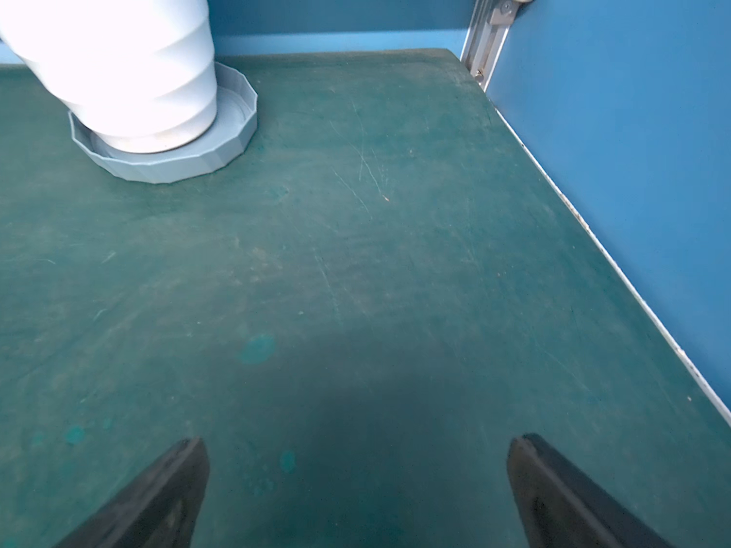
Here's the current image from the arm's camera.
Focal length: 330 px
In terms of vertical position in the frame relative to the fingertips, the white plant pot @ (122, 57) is further up.
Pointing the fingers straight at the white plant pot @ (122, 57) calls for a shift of 12.9cm to the left and 11.2cm up.
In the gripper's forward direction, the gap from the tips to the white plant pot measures 14.7cm.
